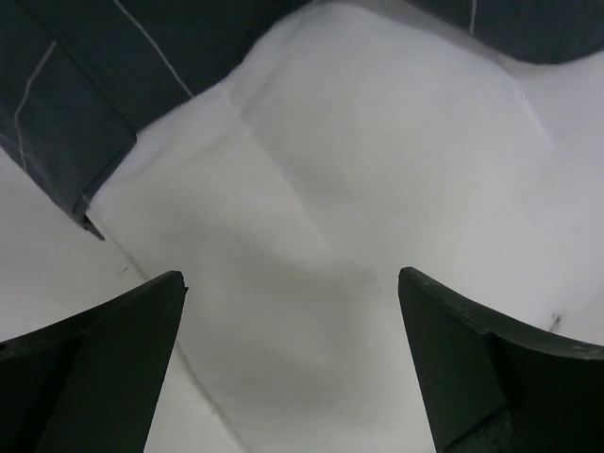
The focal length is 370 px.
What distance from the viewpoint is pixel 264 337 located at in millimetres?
253

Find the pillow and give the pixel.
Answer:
(330, 217)

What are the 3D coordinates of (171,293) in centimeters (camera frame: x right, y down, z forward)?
(-4.8, 2.3, 13.5)

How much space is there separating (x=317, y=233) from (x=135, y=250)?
121mm

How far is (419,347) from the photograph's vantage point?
0.412 feet

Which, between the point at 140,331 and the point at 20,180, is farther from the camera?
the point at 20,180

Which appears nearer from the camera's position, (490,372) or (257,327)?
(490,372)

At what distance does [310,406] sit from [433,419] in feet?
0.537

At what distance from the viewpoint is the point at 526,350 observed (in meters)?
0.068

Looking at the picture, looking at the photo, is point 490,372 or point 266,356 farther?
point 266,356

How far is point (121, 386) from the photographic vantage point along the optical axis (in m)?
0.098

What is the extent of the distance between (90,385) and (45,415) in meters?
0.014

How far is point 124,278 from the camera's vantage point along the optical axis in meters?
0.250

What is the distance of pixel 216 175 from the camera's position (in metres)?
0.242

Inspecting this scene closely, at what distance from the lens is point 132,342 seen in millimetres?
105

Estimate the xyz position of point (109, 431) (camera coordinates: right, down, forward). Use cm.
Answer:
(-4.9, 5.1, 9.3)

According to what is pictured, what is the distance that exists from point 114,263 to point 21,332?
7.8cm

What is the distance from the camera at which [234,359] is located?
0.829ft
